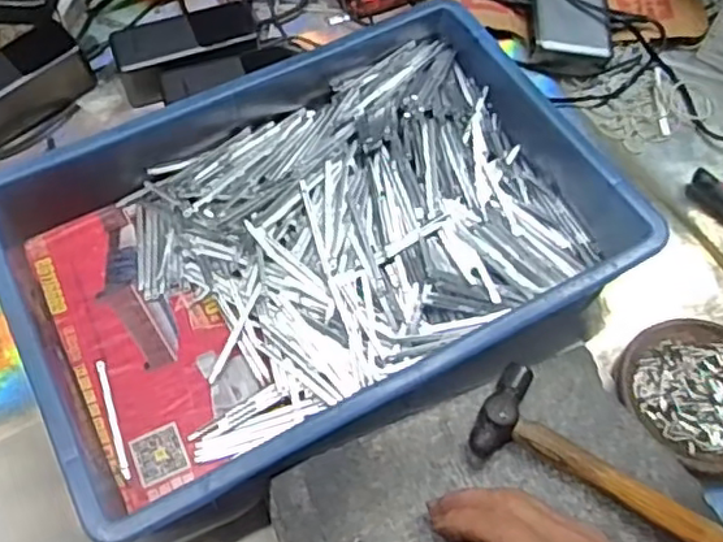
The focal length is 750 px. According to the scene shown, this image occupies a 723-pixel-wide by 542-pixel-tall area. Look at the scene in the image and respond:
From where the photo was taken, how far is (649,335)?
1.870 feet

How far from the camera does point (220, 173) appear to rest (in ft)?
1.99

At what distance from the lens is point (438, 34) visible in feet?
2.16

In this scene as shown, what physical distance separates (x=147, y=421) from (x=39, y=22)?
377 millimetres

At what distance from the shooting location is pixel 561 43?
0.69 meters

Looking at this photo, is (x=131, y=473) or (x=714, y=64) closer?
(x=131, y=473)

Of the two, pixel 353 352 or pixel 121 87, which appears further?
pixel 121 87

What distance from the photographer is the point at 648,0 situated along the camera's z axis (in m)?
0.75

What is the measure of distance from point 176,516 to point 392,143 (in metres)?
0.33

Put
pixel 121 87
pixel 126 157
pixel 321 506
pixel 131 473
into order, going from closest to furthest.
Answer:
1. pixel 321 506
2. pixel 131 473
3. pixel 126 157
4. pixel 121 87

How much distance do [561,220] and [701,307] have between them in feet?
0.41

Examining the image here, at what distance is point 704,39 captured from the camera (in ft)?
2.40

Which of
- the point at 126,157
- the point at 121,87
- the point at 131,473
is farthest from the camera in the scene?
the point at 121,87

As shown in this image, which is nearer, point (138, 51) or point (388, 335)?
point (388, 335)

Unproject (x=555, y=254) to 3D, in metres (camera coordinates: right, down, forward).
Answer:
(0.152, -0.014, 0.594)

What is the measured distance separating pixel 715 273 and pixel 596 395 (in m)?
0.20

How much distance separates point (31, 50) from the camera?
63.4 cm

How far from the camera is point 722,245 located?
25.02 inches

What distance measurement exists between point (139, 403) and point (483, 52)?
0.40 meters

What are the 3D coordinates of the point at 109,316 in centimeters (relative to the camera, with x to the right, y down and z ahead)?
(-19.4, 3.5, 56.6)

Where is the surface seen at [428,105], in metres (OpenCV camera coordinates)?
(0.056, -0.138, 0.623)

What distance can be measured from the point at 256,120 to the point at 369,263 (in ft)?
0.57

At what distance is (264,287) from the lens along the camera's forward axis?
561 mm
